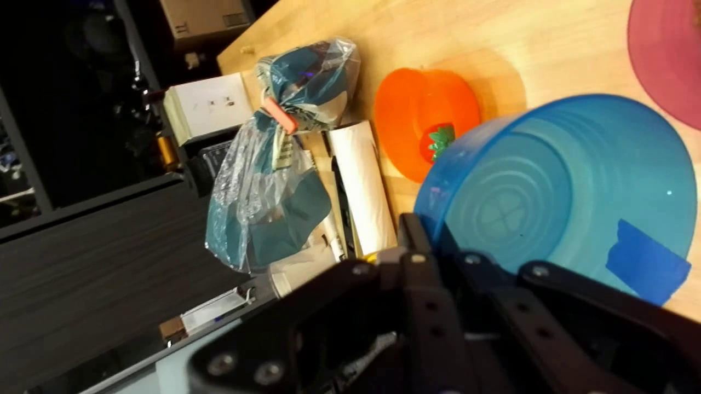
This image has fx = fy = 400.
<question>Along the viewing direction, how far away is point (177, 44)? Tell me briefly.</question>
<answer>Roughly 112.8 cm from the viewpoint.</answer>
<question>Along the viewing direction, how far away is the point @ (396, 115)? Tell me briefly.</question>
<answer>The camera is 44.5 cm from the point @ (396, 115).</answer>
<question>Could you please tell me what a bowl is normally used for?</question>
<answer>A bowl is normally used for holding or serving food.</answer>
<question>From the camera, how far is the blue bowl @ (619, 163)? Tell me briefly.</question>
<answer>Approximately 18.5 cm.</answer>
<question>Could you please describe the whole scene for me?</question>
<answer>A black gripper reaches in from the bottom of the view toward a light wooden tabletop holding several brightly coloured items and a clear plastic bag tied with an orange fastener. Beyond the edge of the table there is a dark area with shelves or furniture and assorted clutter.</answer>
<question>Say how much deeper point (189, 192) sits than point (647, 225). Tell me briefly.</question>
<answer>Looks like 102.6 cm.</answer>
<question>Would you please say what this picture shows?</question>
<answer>The picture shows a robot-style gripper at a wooden table with a translucent blue bowl, an orange pepper-shaped item, part of a pink round item and a tied plastic bag.</answer>
